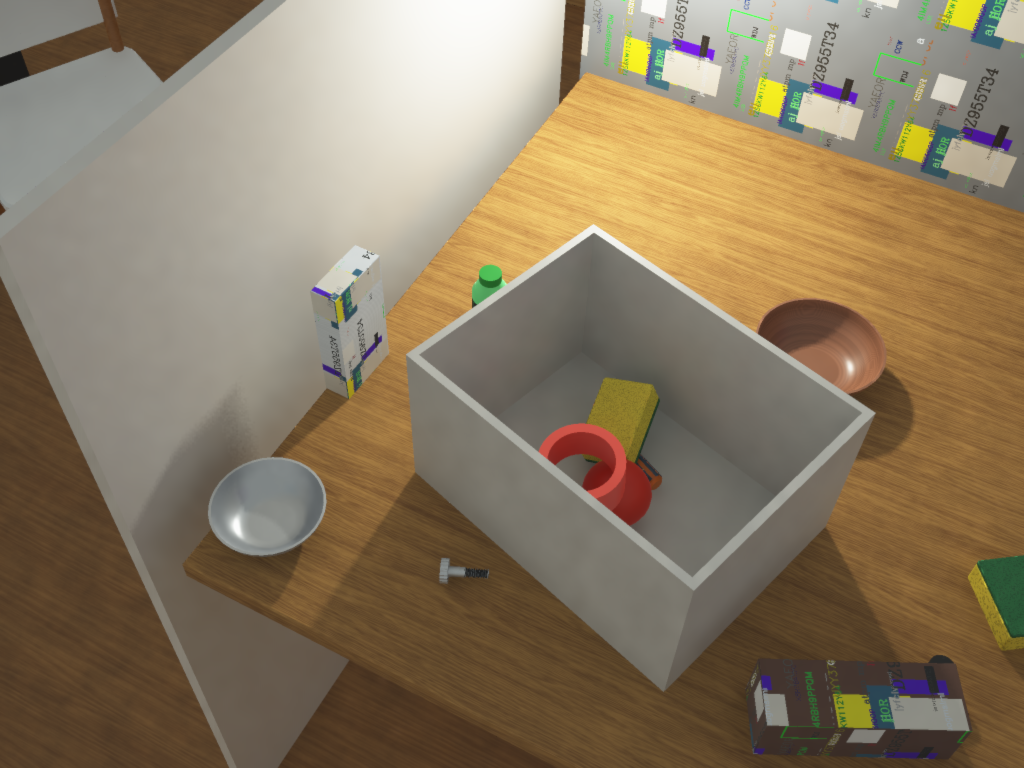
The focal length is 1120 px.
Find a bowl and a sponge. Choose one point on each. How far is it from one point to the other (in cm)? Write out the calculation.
Bowl: pixel (267, 506), depth ≈ 133.4 cm
Sponge: pixel (624, 414), depth ≈ 135.3 cm
Difference across the image ≈ 44.2 cm
Depth difference = 135.3 - 133.4 = 1.9 cm
Straight-line distance = sqrt(difference across the image^2 + depth difference^2) = sqrt(44.2^2 + 1.9^2) = 44.2 cm
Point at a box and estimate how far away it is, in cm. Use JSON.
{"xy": [351, 320], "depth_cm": 136.2}
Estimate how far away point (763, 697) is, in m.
1.119
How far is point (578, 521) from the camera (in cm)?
112.4
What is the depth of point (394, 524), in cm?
132.7
